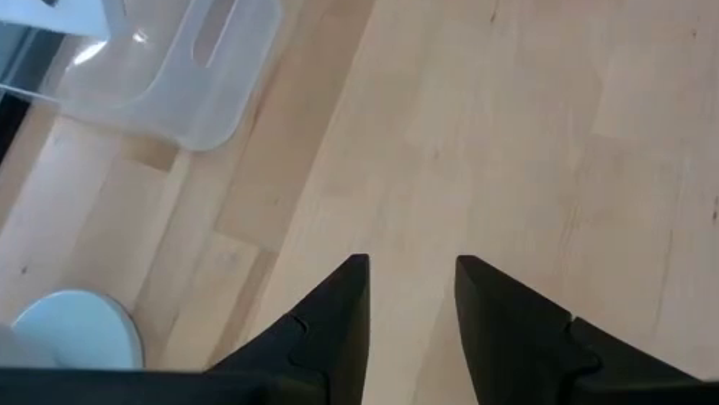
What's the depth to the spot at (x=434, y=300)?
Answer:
0.236 meters
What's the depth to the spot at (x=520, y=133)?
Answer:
0.248 meters
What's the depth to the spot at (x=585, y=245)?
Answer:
0.226 meters
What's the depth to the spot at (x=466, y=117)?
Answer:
0.257 meters
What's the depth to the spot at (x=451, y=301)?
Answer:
0.234 meters
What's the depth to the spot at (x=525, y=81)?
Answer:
0.254 meters
